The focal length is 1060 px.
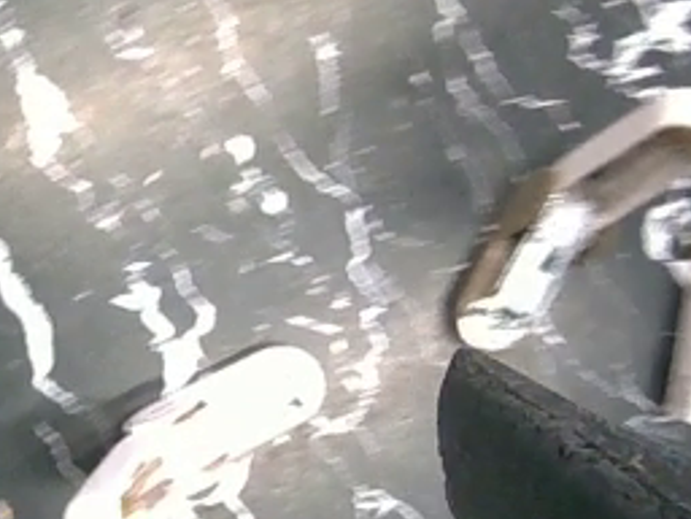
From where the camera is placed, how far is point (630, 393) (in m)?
0.415

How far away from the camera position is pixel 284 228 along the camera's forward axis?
0.371 meters

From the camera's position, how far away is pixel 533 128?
40.0cm

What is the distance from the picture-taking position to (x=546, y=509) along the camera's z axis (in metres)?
0.116

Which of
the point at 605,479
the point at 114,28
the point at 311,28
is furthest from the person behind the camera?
the point at 311,28

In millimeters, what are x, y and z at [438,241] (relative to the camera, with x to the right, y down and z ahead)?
(32, -6, 389)

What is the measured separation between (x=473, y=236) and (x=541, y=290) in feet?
0.099

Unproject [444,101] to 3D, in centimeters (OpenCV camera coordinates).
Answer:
(3.4, -5.6, 38.9)

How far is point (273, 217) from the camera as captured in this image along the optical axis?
369 mm

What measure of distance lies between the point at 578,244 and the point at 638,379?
0.211ft

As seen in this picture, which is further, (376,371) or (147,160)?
(376,371)

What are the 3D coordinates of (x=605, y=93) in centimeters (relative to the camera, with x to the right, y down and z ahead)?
(9.3, -6.1, 40.9)

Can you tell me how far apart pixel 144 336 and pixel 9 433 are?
2.19 inches

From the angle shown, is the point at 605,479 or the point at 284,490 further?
the point at 284,490

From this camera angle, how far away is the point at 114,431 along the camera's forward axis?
353 mm

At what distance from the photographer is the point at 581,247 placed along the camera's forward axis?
407 mm

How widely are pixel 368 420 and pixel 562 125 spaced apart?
128 mm

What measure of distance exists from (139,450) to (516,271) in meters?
0.144

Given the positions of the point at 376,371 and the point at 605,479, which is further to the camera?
the point at 376,371

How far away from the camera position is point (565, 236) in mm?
382

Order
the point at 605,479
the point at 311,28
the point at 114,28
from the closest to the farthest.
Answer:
the point at 605,479, the point at 114,28, the point at 311,28

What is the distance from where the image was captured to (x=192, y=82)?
14.12 inches

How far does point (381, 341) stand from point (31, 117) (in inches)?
5.70
